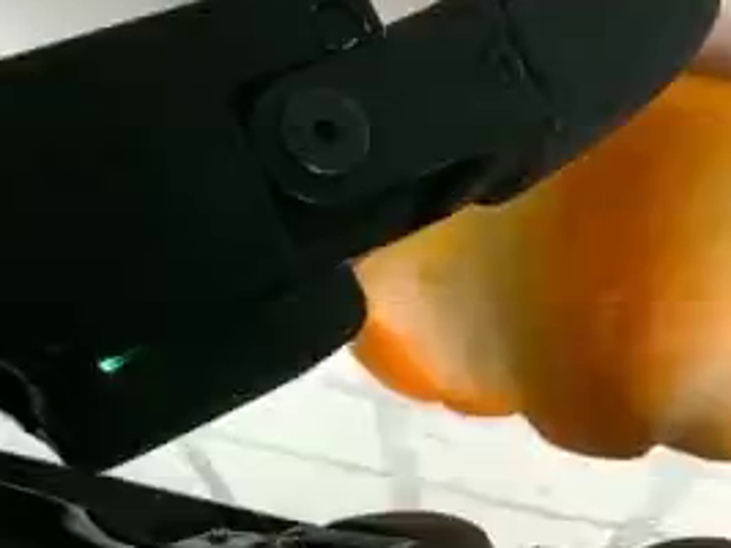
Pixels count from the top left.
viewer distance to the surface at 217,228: 78 mm
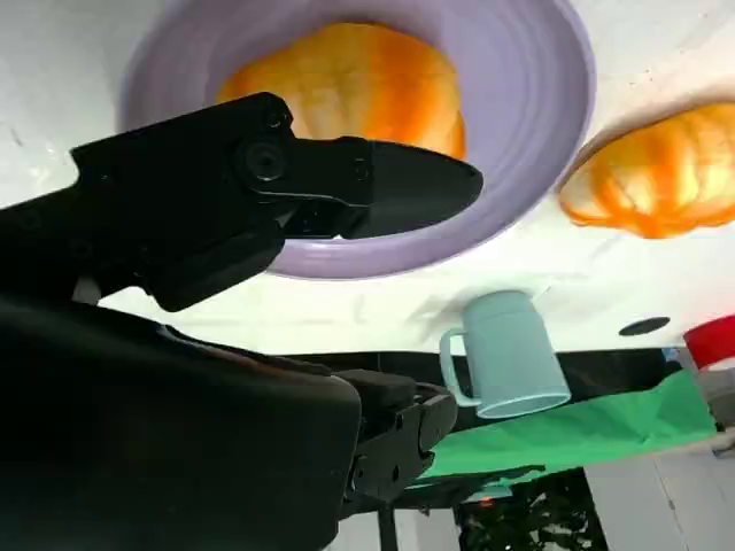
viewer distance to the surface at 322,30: 167 mm
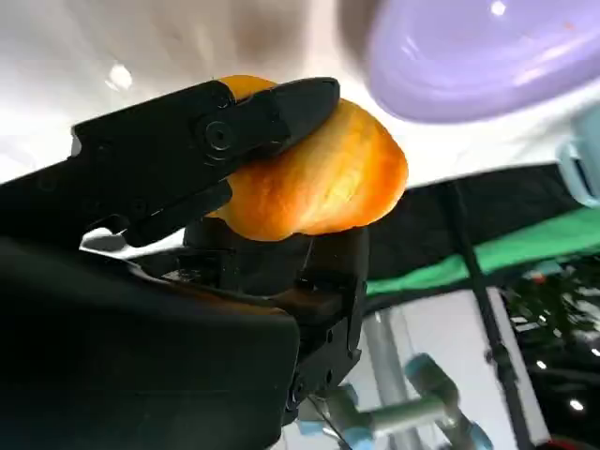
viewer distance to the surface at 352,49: 194 mm
